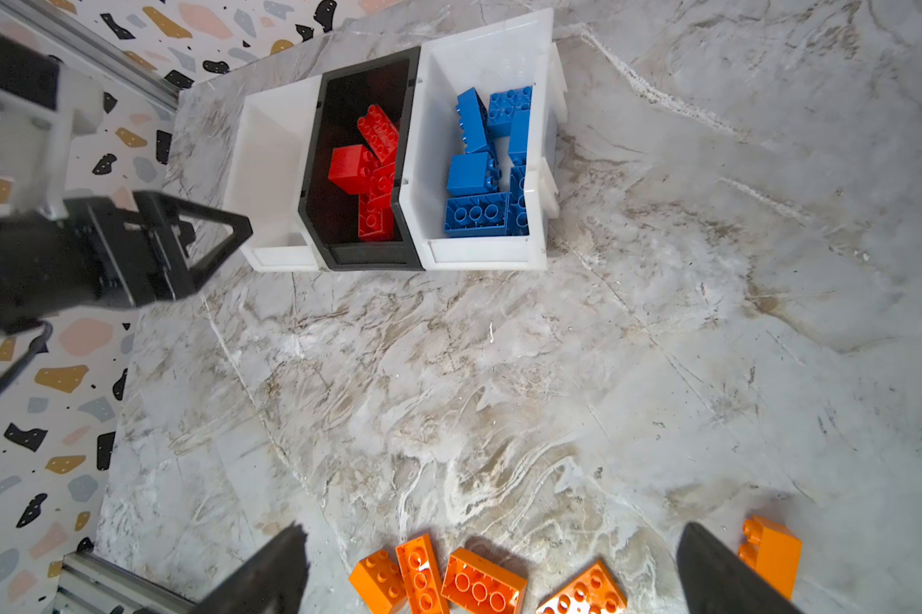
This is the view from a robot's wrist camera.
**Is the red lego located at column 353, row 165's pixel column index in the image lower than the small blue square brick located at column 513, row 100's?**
Yes.

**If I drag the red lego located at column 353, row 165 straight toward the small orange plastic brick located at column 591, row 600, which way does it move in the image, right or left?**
Right.

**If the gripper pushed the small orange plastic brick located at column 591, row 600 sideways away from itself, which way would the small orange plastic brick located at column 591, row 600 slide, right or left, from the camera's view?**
Right.

